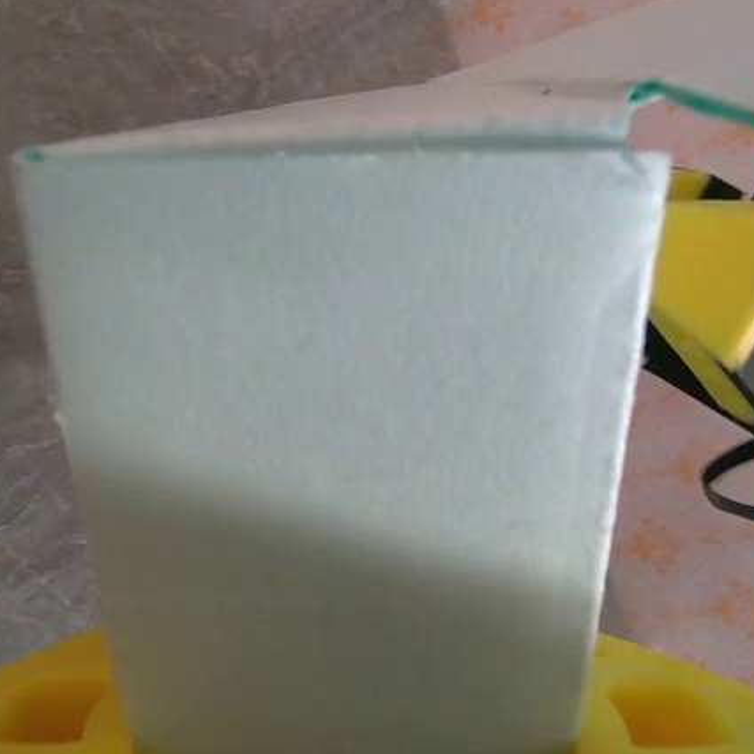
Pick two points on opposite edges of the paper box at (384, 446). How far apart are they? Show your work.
Actual size ≈ 4.2 cm
Edges: (67, 446), (624, 446)
Size in pixels = 624 - 67 = 557 px
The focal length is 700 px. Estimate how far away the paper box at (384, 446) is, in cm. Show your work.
Distance = focal length × actual size / size in pixels = 700 × 4.2 / 557 = 5.3 cm
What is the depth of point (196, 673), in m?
0.059
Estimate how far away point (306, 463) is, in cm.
5.2
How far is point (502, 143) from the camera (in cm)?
4.4
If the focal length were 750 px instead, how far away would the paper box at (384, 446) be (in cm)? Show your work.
Distance = focal length × actual size / size in pixels = 750 × 4.2 / 557 = 5.7 cm
